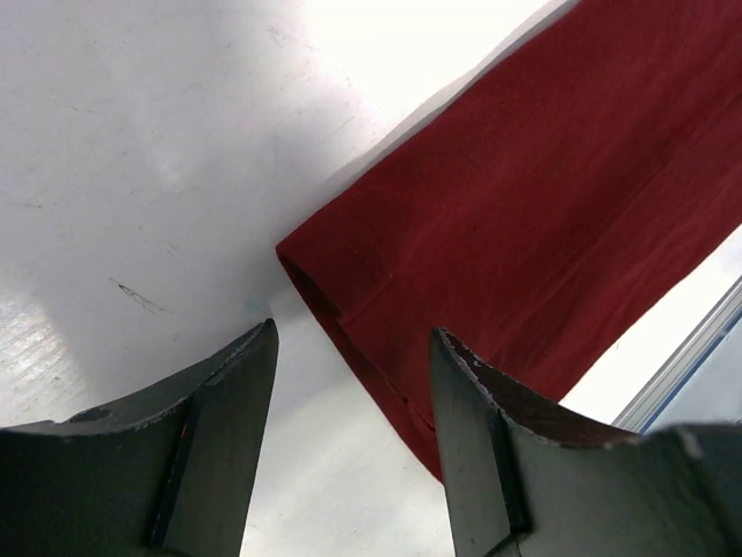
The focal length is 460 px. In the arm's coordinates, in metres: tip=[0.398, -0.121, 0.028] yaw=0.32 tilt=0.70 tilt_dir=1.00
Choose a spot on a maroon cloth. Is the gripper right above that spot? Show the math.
Maroon cloth: at (575, 182)
Where the gripper would land: (329, 315)
Offset right in the image: about 0.128 m
Offset up in the image: about 0.030 m
Image right, in the arm's axes = (cos(yaw), sin(yaw)) = (cos(0.32), sin(0.32)) = (0.949, 0.315)
Image up, in the arm's axes = (-sin(yaw), cos(yaw)) = (-0.315, 0.949)
Move = offset right * image right + offset up * image up = 0.128 * (0.949, 0.315) + 0.030 * (-0.315, 0.949) = (0.112, 0.069) m
Target = tip + move = (0.398, -0.121) + (0.112, 0.069) = (0.510, -0.052) m
Distance to move = sqrt(0.112^2 + 0.069^2) = 0.132 m
Lined up (within 0.02 m)? 0.132 >= 0.02, so no
